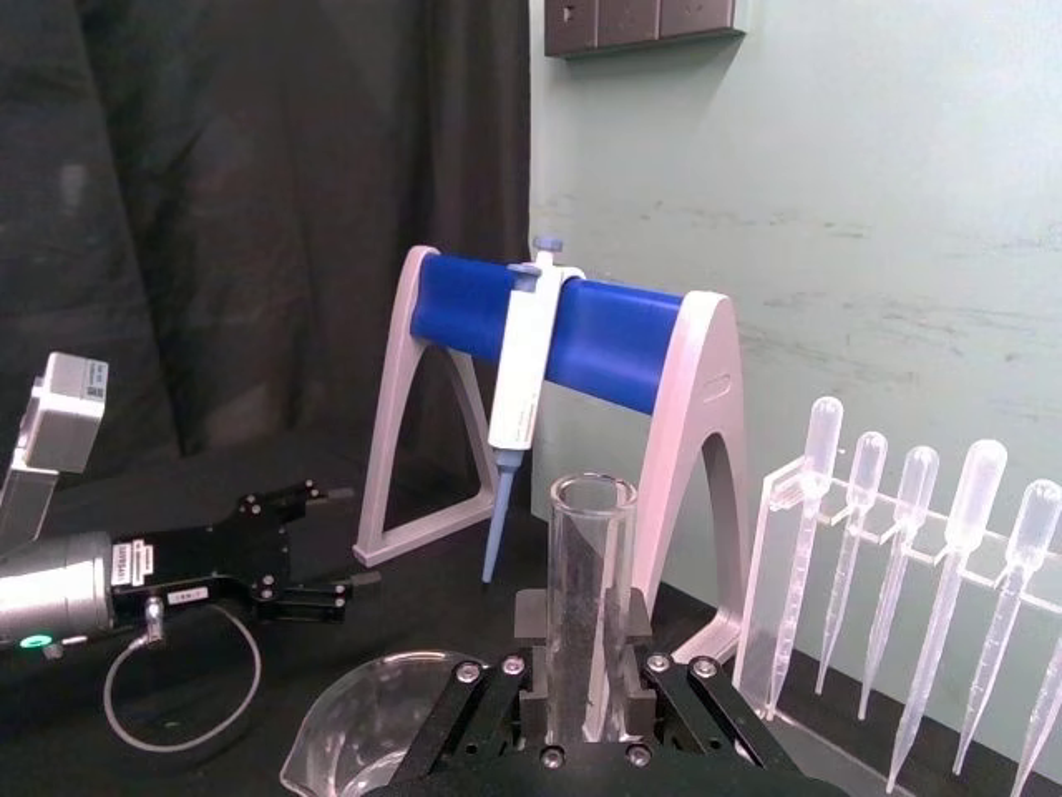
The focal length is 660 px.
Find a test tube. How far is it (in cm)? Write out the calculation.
Location: (591, 522)
Edges: (548, 607), (628, 611)
Apparent span = √((628 - 548)² + (611 - 607)²) = 80 px
Actual span ≈ 1.7 cm
Depth = focal length × actual span / apparent span = 660 × 1.7 / 80 = 14.0 cm
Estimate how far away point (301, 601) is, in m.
0.397
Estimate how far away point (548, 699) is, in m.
0.137
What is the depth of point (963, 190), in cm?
59.0
